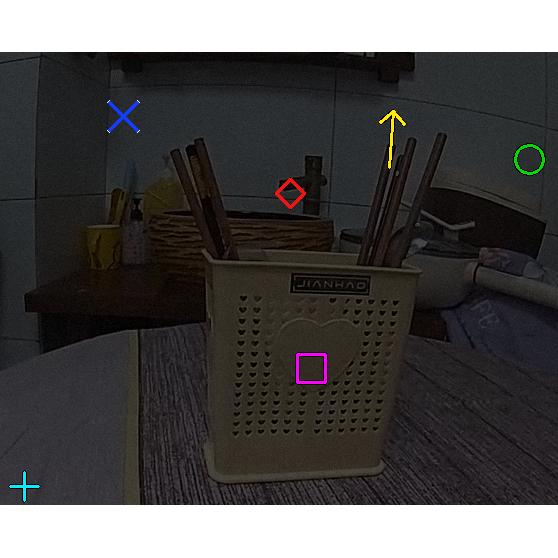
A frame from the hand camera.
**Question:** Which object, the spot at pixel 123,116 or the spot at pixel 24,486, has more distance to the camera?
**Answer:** The spot at pixel 123,116

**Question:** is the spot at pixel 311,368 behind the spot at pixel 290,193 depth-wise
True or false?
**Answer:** False

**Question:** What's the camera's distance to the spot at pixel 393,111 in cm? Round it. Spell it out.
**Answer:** One hundred thirty centimetres

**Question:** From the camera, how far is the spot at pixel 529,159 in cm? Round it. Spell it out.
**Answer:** One hundred thirty centimetres

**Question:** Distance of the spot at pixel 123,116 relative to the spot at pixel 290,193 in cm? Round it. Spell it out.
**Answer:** Forty-nine centimetres

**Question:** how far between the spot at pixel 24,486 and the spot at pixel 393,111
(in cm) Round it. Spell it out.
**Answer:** One hundred twenty-four centimetres

